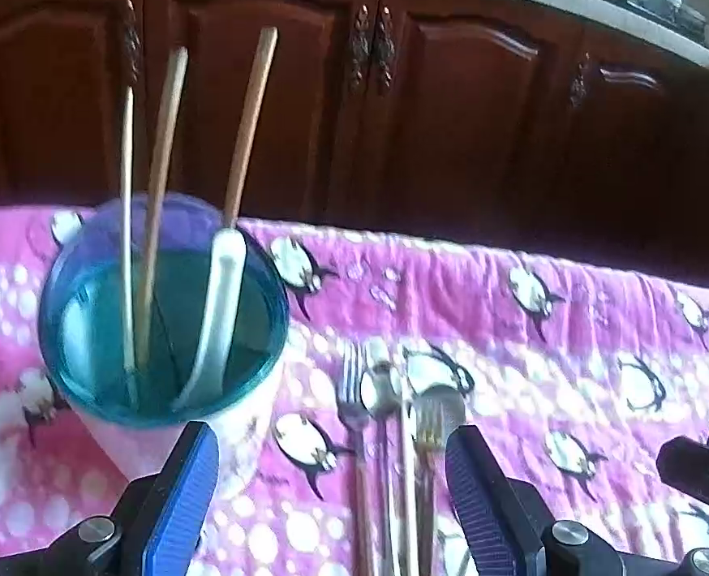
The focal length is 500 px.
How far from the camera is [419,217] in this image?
1046 mm

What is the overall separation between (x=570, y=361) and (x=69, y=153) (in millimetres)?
912

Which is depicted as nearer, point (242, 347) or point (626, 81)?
point (242, 347)

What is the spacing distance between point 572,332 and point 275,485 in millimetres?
266

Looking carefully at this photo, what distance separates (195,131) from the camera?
85.4cm

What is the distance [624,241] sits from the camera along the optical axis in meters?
1.145

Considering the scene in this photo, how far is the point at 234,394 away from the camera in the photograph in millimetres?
196

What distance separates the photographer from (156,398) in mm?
236

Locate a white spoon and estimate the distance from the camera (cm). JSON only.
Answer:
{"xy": [217, 315], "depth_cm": 21.6}

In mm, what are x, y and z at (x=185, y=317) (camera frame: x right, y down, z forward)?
(-93, 16, 264)

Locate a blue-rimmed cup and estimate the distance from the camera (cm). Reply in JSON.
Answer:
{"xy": [165, 347], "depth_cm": 25.6}

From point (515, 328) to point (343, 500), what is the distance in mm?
194

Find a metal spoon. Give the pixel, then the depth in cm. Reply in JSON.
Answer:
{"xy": [384, 461], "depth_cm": 30.3}

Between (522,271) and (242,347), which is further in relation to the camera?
(522,271)

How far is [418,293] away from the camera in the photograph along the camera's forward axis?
1.249ft

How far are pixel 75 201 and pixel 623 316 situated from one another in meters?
0.974

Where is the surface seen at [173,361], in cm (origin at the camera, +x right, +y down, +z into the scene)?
(-9.6, 3.8, 25.1)

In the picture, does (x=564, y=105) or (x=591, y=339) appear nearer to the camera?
(x=591, y=339)

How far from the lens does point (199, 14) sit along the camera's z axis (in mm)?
712

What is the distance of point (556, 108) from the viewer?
0.900m
